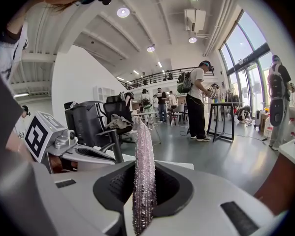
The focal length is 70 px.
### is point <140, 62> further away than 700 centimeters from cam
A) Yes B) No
B) No

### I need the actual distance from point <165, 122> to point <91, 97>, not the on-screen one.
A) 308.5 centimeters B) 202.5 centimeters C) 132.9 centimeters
A) 308.5 centimeters

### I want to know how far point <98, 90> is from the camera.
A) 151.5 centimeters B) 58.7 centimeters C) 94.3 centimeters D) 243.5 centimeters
D) 243.5 centimeters

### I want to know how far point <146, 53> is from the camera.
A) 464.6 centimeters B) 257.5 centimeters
A) 464.6 centimeters

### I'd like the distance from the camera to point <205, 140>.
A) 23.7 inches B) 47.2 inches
B) 47.2 inches

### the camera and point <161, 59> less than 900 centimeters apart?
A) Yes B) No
A) Yes

